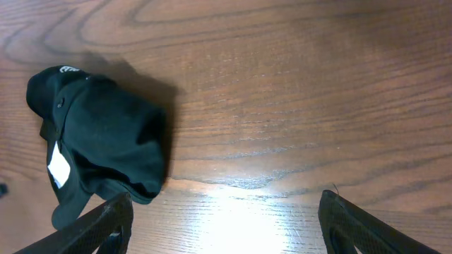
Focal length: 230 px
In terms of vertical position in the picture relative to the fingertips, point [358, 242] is further down.
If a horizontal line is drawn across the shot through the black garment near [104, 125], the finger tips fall below it.
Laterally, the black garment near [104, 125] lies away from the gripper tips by 14 centimeters left.
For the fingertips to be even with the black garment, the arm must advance 17 centimeters.
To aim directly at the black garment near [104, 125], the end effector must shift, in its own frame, down.
